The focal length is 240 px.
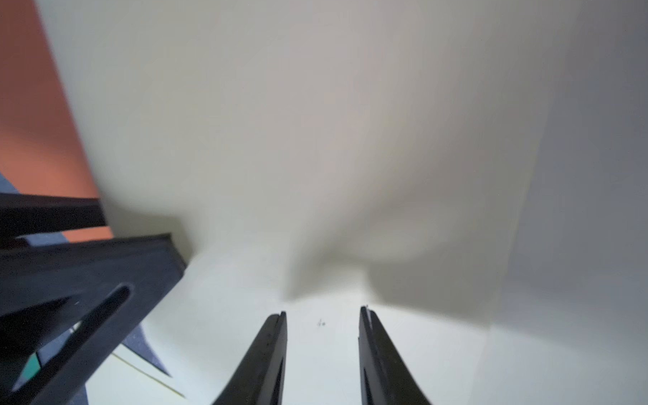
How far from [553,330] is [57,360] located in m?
0.17

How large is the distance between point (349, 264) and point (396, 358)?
4.0 centimetres

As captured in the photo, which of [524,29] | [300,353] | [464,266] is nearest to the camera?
[524,29]

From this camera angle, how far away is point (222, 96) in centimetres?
9.3

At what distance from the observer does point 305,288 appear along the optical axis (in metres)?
0.12

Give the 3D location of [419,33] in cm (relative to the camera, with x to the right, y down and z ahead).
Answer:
(3.0, -5.0, 7.6)

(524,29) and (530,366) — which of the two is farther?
(530,366)

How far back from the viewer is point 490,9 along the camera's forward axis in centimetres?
7.0

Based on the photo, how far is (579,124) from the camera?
0.07m

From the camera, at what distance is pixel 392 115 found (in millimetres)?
84

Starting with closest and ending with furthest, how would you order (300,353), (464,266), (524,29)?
1. (524,29)
2. (464,266)
3. (300,353)

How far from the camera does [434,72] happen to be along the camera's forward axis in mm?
78

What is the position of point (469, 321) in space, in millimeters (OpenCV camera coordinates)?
(59, 45, 100)

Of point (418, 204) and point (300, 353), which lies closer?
point (418, 204)

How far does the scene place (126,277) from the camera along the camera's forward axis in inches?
3.36

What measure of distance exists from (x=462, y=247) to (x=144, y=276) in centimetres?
12.0

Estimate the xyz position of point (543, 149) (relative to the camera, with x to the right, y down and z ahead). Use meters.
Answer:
(0.068, -0.015, 0.076)

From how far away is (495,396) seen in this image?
0.347 feet

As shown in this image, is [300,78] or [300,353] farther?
[300,353]

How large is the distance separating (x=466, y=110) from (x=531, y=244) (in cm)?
4.9

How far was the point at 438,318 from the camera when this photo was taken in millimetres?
103

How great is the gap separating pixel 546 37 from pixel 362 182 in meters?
0.07

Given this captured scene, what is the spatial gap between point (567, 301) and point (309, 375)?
0.12m
